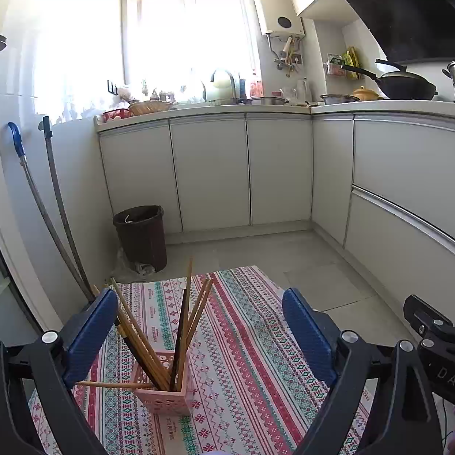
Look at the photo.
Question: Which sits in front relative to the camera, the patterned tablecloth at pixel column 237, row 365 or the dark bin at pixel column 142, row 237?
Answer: The patterned tablecloth

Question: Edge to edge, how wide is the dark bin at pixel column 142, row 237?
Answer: 23.3 cm

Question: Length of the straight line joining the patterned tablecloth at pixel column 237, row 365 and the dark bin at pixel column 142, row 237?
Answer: 78.3 cm

